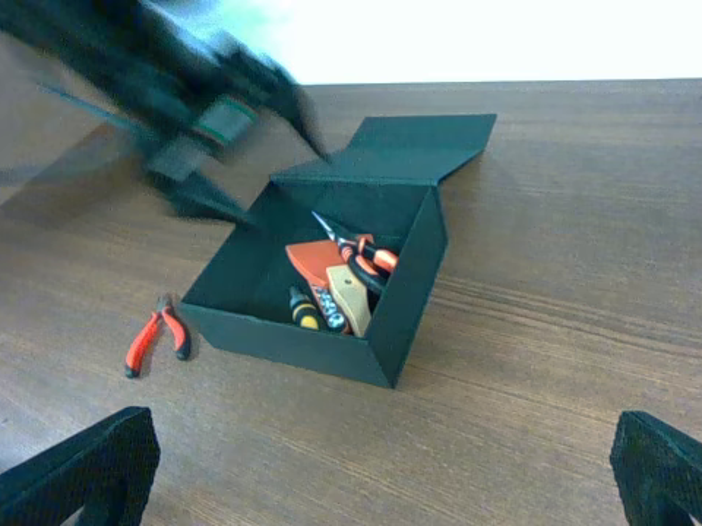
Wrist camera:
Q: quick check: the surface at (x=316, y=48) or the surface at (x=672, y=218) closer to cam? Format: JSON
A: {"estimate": "surface at (x=672, y=218)"}
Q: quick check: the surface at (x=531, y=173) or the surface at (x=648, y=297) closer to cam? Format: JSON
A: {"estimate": "surface at (x=648, y=297)"}
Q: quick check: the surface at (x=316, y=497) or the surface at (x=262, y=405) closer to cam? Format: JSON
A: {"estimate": "surface at (x=316, y=497)"}
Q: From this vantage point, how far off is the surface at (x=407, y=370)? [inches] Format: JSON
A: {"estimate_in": 16.5}
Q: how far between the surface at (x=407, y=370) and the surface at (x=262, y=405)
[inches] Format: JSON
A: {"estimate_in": 5.4}
